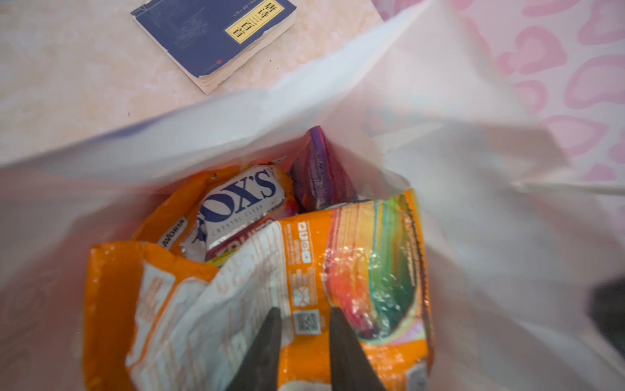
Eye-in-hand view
**How much farther away does the purple packet seen at x=318, y=169 sit than point x=187, y=302?
Options: 4.3 cm | 8.2 cm**
8.2 cm

**Under 20 cm from the camera, the orange packet seen at x=371, y=271?
Options: Yes | No**
Yes

**Which is nearest the camera out of point x=237, y=26 and point x=187, y=300?
Options: point x=187, y=300 | point x=237, y=26**
point x=187, y=300

**Identify whichever of point x=558, y=25 and point x=292, y=286 lies farther from the camera.
Options: point x=558, y=25 | point x=292, y=286**
point x=558, y=25

**distance from camera to point x=402, y=93?
Options: 4.8 cm | 8.0 cm**
8.0 cm

**Measure how far the orange packet seen at x=371, y=271 and point x=237, y=26 are from each other.
Options: 17.9 cm | 35.7 cm**
35.7 cm

**Give me the depth of point x=547, y=157.
Options: 13.0 cm | 6.8 cm**
6.8 cm

